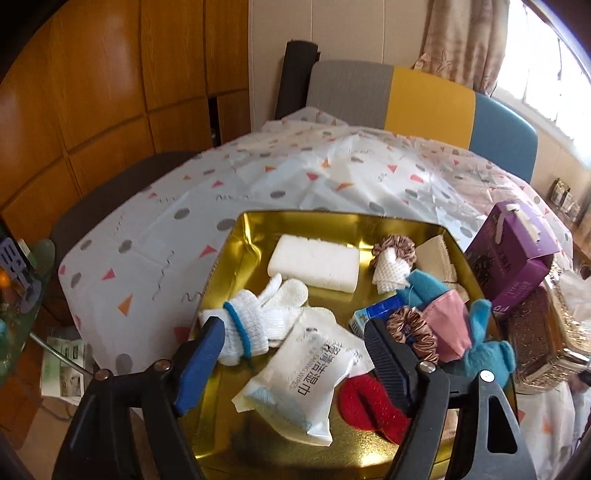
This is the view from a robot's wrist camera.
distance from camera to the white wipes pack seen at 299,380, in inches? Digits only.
5.7

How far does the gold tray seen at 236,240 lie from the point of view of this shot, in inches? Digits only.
10.4

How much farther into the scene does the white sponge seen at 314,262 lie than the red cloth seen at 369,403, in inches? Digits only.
4.0

